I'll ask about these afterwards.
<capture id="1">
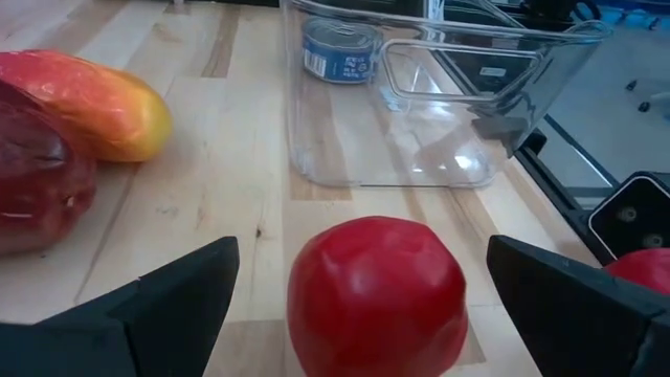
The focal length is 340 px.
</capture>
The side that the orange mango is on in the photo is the left.
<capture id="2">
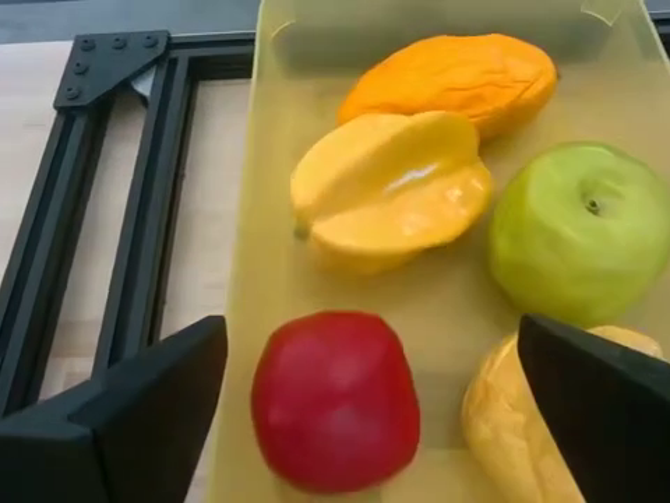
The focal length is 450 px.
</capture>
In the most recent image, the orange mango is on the right.
